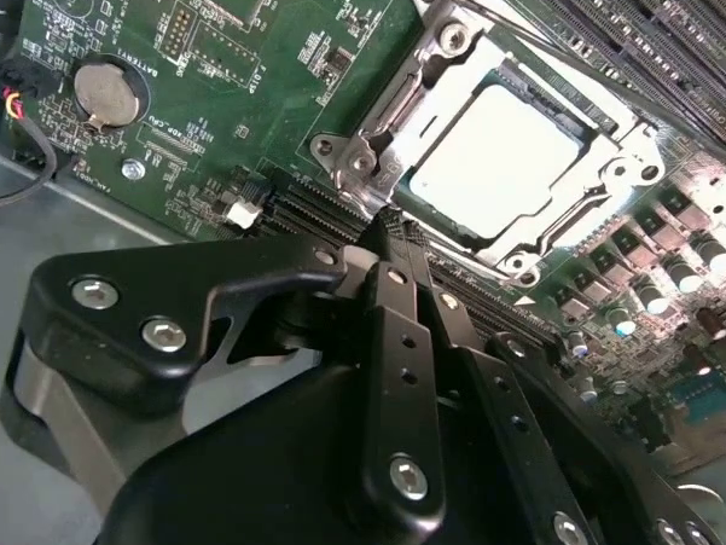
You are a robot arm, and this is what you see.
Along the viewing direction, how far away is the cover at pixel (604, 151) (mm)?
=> 150 mm
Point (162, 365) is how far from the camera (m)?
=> 0.066 m
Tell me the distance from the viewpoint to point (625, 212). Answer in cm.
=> 16.9 cm
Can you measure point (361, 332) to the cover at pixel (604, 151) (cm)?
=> 10.5 cm
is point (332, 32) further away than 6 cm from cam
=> yes
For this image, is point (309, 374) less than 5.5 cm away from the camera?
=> no
